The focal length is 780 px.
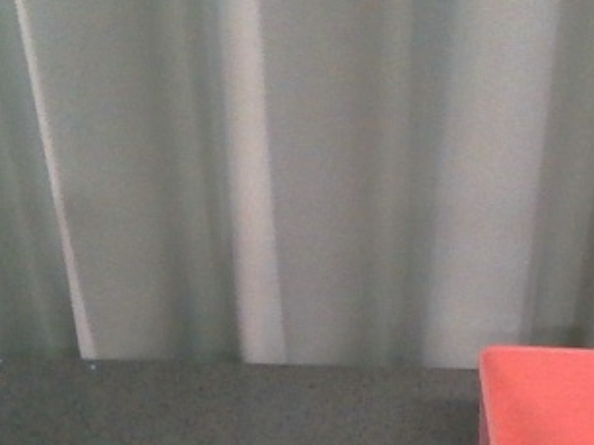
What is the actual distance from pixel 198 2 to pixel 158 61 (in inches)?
2.12

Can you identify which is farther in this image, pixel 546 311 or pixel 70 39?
pixel 546 311

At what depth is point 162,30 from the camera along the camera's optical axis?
610mm

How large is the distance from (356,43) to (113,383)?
13.38 inches

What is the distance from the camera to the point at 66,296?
67.3 cm

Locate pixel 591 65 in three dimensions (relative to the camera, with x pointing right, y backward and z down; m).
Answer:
(0.224, -0.589, -0.119)

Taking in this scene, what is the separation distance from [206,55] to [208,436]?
291 millimetres

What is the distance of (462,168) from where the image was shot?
1.948 ft

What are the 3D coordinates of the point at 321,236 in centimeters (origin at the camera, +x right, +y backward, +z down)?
(2.1, -63.4, 1.2)

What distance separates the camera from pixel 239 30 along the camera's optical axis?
1.820 feet

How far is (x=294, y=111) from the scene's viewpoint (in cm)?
58.1

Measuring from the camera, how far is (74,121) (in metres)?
0.60

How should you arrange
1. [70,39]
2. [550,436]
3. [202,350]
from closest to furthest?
1. [550,436]
2. [70,39]
3. [202,350]

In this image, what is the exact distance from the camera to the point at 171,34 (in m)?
0.61

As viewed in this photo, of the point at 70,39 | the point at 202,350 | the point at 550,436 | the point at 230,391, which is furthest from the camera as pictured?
the point at 202,350

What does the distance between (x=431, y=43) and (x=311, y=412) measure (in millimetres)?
297

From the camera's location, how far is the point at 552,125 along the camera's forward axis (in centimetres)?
57.1

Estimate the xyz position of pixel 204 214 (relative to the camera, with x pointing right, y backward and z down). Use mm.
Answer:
(-78, -675, -5)

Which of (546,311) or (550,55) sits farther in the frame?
(546,311)

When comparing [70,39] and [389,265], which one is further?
[389,265]

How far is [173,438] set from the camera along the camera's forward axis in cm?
58.3

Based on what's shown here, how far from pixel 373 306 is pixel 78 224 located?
0.26m

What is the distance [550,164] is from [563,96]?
0.05m
